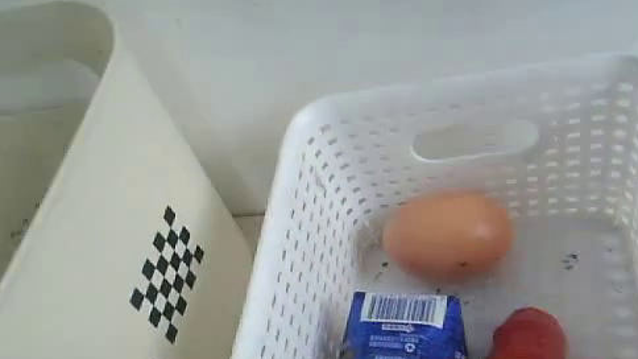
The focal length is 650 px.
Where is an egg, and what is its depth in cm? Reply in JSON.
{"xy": [447, 232], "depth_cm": 27.9}
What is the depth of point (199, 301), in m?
0.28
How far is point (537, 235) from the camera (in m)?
0.31
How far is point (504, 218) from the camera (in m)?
0.29
